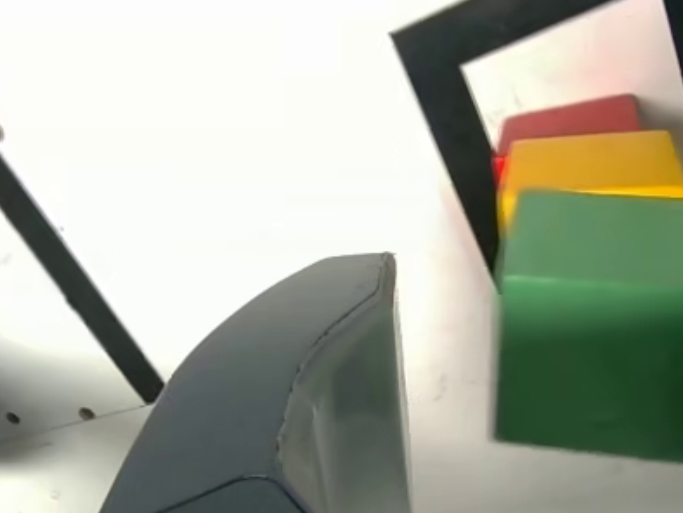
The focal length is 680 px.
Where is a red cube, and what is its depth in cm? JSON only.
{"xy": [571, 122], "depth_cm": 21.2}
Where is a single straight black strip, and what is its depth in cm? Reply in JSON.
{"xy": [47, 246], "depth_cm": 29.8}
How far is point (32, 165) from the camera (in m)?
0.278
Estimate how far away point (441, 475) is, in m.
0.318
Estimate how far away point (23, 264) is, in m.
0.308
